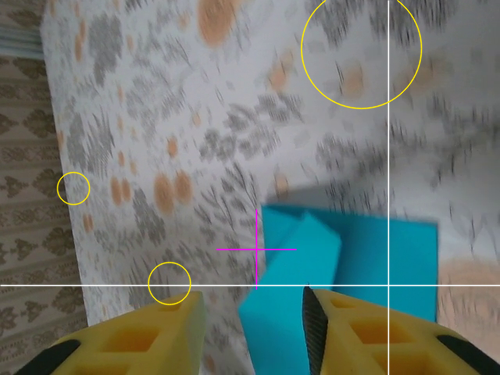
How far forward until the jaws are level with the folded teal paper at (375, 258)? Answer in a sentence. The folded teal paper at (375, 258) is 4.3 cm ahead.
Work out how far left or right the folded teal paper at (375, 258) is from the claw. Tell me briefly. 5.6 cm right.
